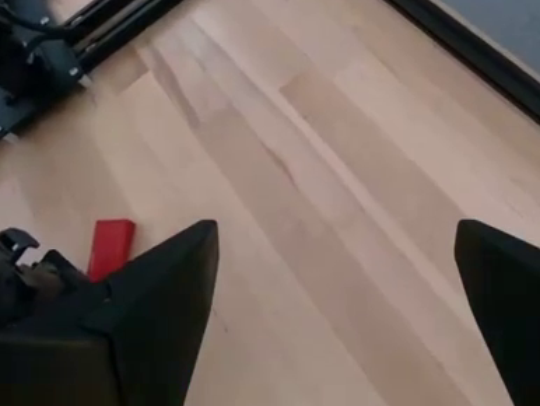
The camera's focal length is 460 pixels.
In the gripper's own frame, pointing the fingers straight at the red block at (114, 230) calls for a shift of 18.6 centimetres to the left and 15.4 centimetres down.
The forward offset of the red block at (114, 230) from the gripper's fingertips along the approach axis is 28.0 centimetres.
